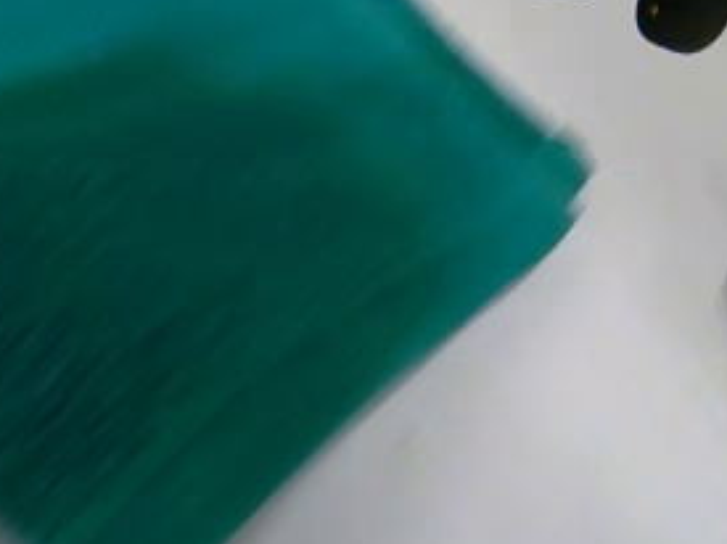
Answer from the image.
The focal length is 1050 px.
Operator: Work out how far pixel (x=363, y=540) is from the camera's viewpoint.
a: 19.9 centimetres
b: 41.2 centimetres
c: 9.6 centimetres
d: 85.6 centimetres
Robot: a: 19.9 centimetres
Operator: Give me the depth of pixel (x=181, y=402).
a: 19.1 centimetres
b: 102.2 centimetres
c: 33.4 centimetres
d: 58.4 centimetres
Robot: a: 19.1 centimetres
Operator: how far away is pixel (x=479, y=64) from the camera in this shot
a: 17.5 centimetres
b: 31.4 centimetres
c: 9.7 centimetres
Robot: b: 31.4 centimetres
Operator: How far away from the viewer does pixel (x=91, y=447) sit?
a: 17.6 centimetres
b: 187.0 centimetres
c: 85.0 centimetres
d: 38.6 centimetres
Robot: a: 17.6 centimetres
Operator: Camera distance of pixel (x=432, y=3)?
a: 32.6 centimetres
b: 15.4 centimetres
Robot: a: 32.6 centimetres
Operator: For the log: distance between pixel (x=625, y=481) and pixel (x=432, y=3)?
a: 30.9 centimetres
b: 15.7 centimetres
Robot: b: 15.7 centimetres
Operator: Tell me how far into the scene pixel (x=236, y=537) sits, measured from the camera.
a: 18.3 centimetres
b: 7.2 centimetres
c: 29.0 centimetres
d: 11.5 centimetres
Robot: a: 18.3 centimetres
